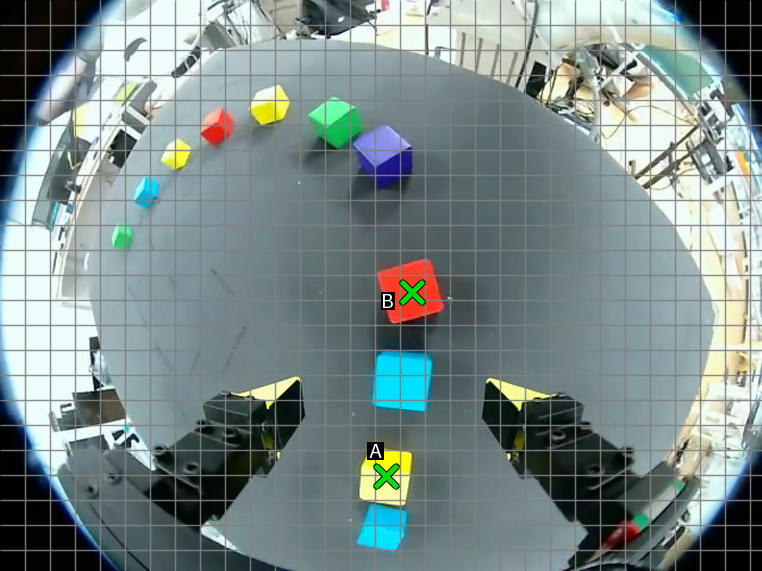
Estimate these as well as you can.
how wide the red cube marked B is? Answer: 3.0 cm
